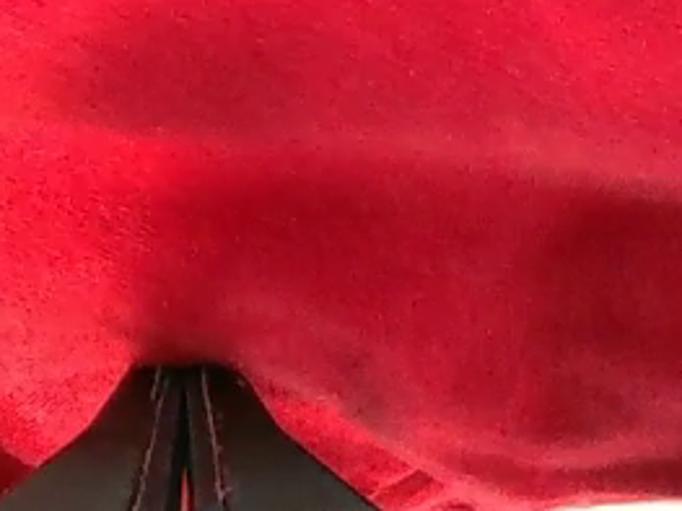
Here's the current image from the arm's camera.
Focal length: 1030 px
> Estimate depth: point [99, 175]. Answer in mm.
about 119 millimetres
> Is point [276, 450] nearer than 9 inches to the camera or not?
yes
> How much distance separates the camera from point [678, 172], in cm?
about 13 centimetres
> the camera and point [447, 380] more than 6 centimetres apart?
yes
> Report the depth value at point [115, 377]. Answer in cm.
about 12 centimetres
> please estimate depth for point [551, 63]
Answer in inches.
about 5 inches
